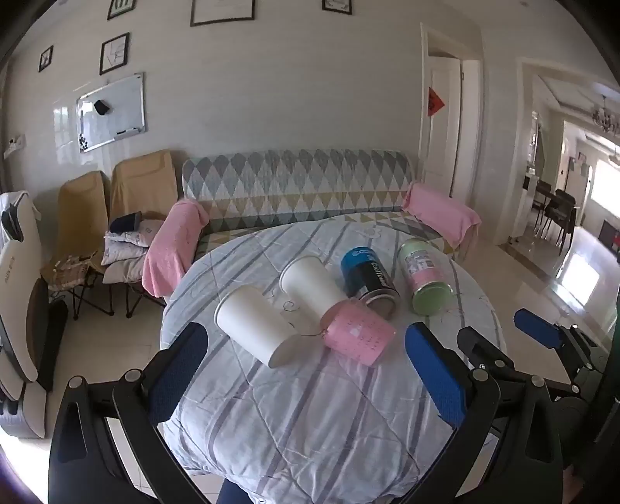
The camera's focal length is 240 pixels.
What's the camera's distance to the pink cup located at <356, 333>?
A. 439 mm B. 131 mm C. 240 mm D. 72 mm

C. 240 mm

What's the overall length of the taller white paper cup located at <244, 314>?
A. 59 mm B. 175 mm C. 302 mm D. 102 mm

D. 102 mm

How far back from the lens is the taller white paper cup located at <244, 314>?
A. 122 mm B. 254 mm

B. 254 mm

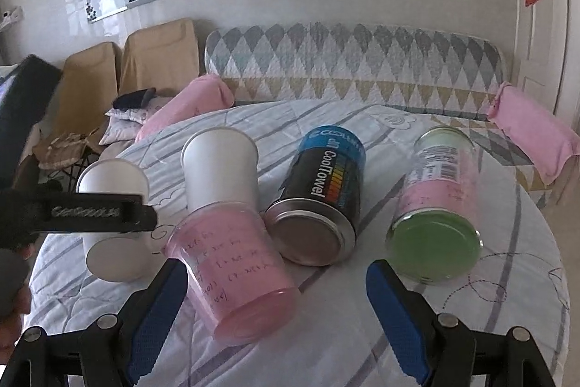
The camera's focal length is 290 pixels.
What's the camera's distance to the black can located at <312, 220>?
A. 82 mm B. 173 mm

B. 173 mm

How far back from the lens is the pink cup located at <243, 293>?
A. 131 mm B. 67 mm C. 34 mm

A. 131 mm

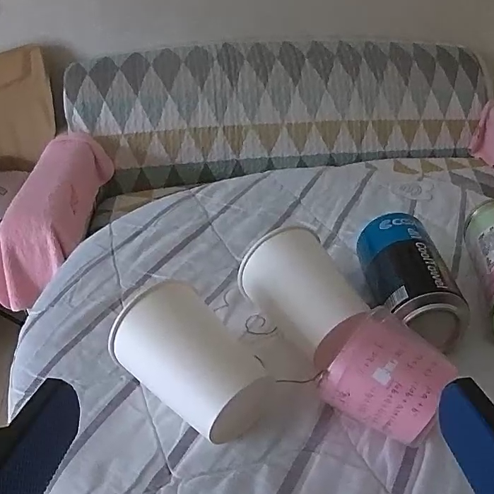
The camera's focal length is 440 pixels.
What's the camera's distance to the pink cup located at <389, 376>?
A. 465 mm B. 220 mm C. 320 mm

B. 220 mm

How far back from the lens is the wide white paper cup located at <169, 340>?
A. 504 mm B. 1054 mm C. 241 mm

C. 241 mm

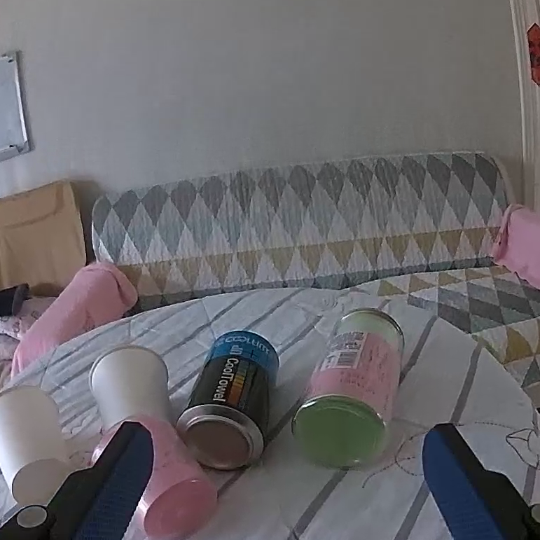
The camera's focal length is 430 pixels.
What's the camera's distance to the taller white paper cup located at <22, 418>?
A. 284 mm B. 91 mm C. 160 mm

A. 284 mm

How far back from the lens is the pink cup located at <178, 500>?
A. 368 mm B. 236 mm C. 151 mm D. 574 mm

B. 236 mm

